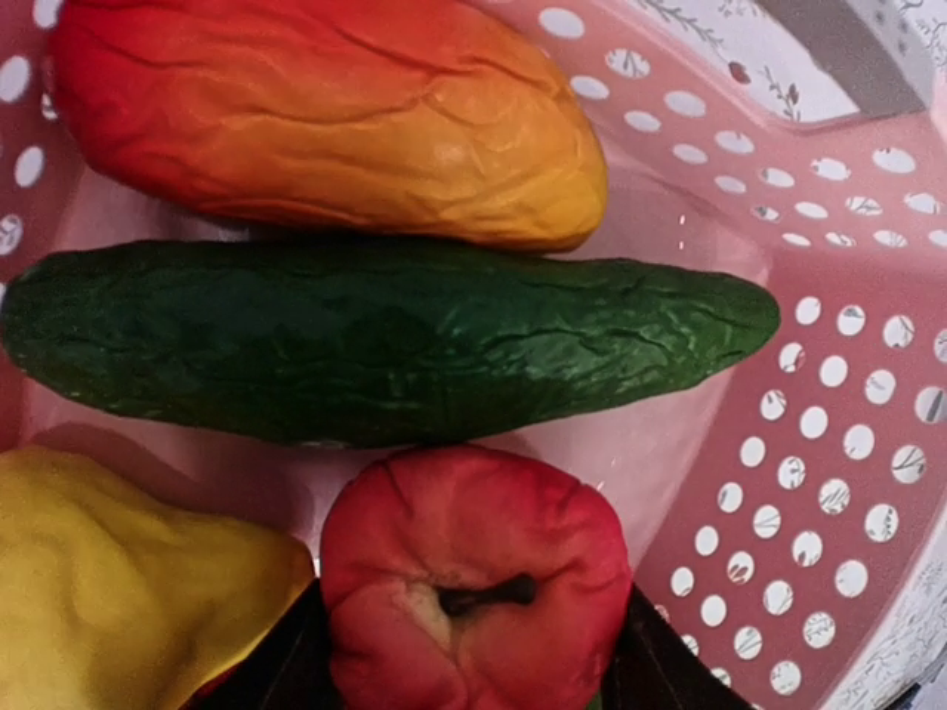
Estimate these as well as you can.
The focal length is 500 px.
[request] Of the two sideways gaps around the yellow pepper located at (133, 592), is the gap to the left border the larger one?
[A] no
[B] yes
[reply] [A] no
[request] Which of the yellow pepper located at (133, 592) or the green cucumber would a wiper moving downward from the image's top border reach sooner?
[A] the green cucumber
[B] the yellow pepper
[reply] [A] the green cucumber
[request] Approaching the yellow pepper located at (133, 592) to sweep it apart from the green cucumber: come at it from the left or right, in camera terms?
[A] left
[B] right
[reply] [B] right
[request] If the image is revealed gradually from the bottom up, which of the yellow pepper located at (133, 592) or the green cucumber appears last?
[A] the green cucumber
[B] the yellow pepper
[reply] [A] the green cucumber
